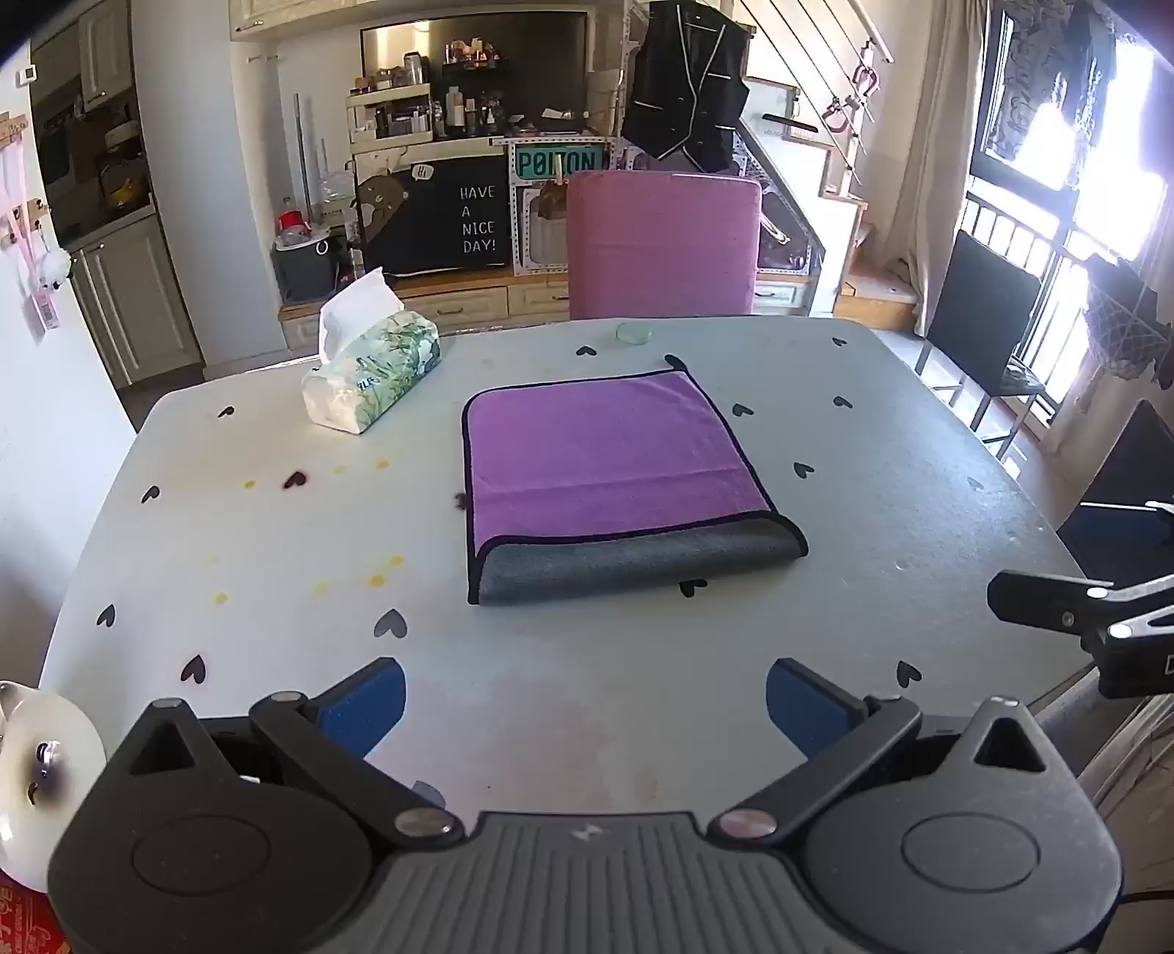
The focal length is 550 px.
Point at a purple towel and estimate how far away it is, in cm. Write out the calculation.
Position in the image: (601, 485)
Opposite edges: (468, 499), (751, 467)
Apparent span = sqrt((751 - 468)**2 + (499 - 467)**2) = 285 px
Physical span ~ 29.4 cm
Depth = focal length * physical span / apparent span = 550 * 29.4 / 285 = 56.7 cm
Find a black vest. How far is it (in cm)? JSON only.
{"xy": [687, 100], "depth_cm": 152.2}
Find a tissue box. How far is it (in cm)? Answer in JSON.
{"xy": [376, 369], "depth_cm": 57.1}
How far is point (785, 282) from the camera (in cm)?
230.6
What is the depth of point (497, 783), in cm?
34.5
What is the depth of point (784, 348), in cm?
75.2
